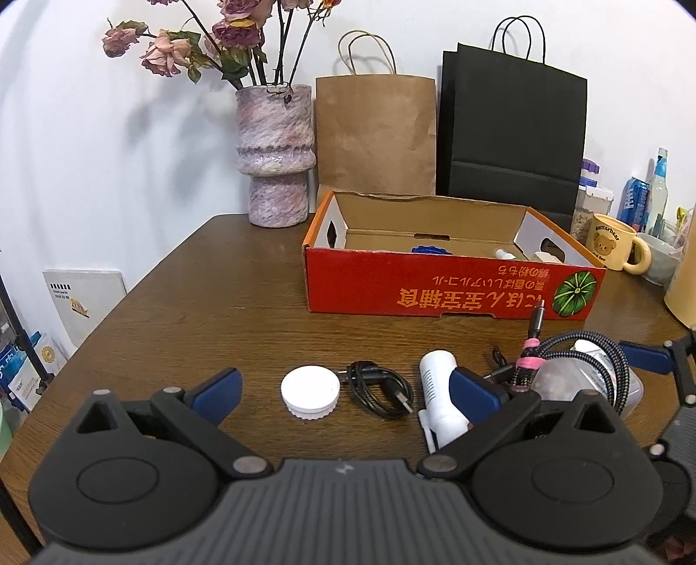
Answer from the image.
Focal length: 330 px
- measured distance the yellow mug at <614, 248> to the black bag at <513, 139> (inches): 10
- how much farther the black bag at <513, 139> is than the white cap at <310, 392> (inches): 9
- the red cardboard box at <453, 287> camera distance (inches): 12
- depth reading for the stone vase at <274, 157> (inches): 18
